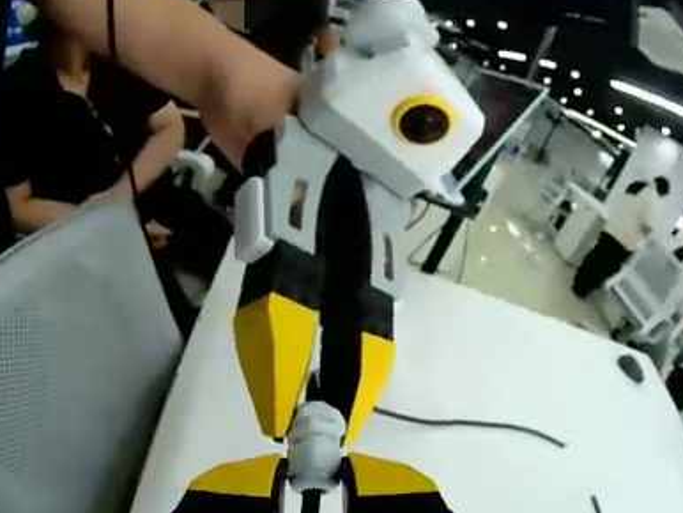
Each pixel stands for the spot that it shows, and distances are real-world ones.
From the spot at pixel [105, 404], how far is the spot at pixel [122, 446]? Roughly is fine. 4 cm
Which of the spot at pixel [439, 466] and the gland at [317, 443] is at the greater distance from the camera? The spot at pixel [439, 466]
What's the range from the camera to the spot at pixel [551, 241]? Roughly is fine. 411 cm
between the spot at pixel [43, 503] and the spot at pixel [105, 404] which is further from camera The spot at pixel [105, 404]
